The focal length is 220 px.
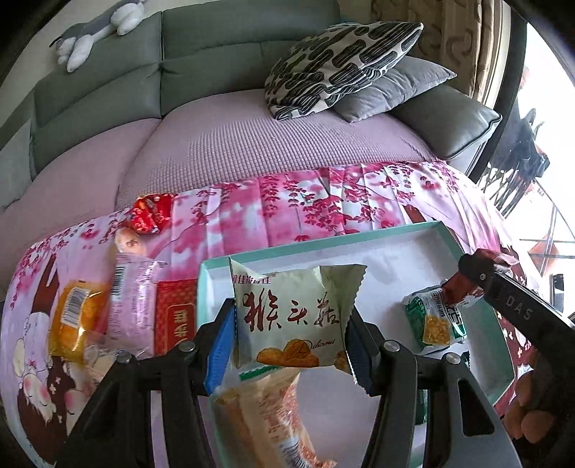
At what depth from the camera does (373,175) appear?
0.329 metres

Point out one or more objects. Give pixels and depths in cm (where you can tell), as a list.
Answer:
- red sweet (151, 212): 22.8 cm
- teal-rimmed white tray (334, 243): 22.0 cm
- green packet (435, 320): 16.0 cm
- pink packet (131, 302): 16.3 cm
- orange packet (74, 320)
- orange-cream packet (262, 418): 10.8 cm

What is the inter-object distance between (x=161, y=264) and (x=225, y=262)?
0.293 ft

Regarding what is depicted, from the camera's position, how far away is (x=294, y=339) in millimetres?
97

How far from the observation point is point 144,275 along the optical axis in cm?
18.1

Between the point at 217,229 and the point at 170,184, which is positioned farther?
the point at 170,184

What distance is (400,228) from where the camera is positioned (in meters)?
0.228

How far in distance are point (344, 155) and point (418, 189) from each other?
145mm

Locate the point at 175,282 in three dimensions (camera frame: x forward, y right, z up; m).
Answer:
(0.210, -0.117, -0.037)

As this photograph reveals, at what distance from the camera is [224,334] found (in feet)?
0.289

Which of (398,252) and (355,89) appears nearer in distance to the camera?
(398,252)

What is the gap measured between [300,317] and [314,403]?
0.106 meters

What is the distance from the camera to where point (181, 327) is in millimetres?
175

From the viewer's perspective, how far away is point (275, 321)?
0.101m

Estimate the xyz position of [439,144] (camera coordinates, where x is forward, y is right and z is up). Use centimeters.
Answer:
(41.4, 38.5, 26.0)

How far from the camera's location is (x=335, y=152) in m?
0.368

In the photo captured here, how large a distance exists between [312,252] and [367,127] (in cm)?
37.9

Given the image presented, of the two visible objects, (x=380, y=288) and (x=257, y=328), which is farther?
(x=380, y=288)
